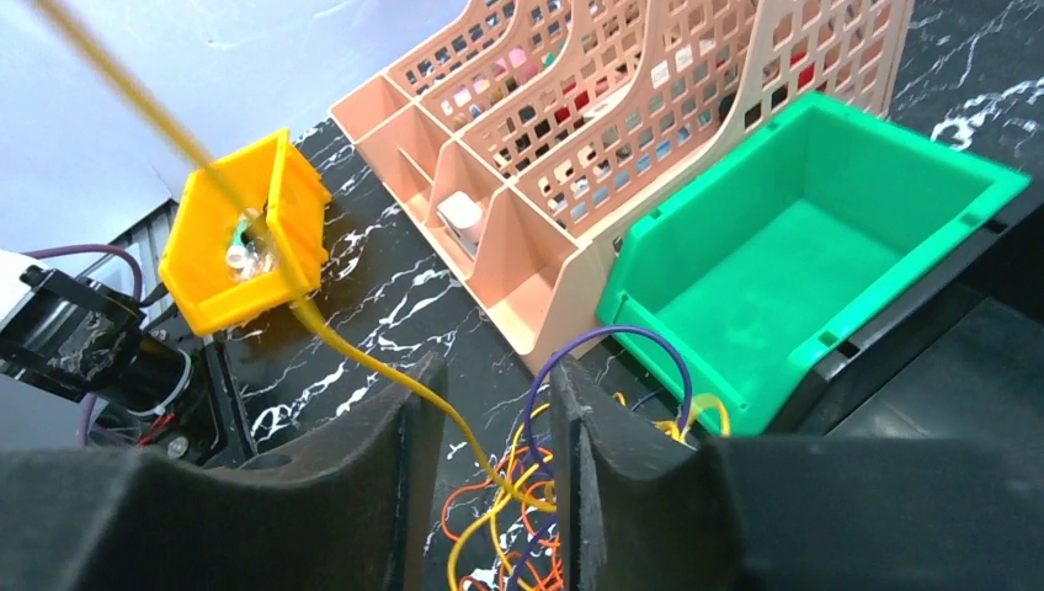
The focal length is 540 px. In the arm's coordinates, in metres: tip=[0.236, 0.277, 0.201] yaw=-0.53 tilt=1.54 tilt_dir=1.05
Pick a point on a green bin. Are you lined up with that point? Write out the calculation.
Green bin: at (800, 234)
Going straight down, the gripper lands at: (627, 530)
Error right in the picture ≈ 0.140 m
Error up in the picture ≈ 0.170 m
Picture right, in the arm's axes = (cos(yaw), sin(yaw)) = (cos(-0.53), sin(-0.53)) = (0.863, -0.506)
Picture up, in the arm's axes = (-sin(yaw), cos(yaw)) = (0.506, 0.863)
Move = error right × picture right + error up × picture up = 0.140 × (0.863, -0.506) + 0.170 × (0.506, 0.863) = (0.207, 0.076) m
Target = tip + move = (0.236, 0.277) + (0.207, 0.076) = (0.443, 0.353) m
Length of the move = √(0.207² + 0.076²) = 0.221 m
Lined up (within 0.02 m)? 0.221 ≥ 0.02, so no
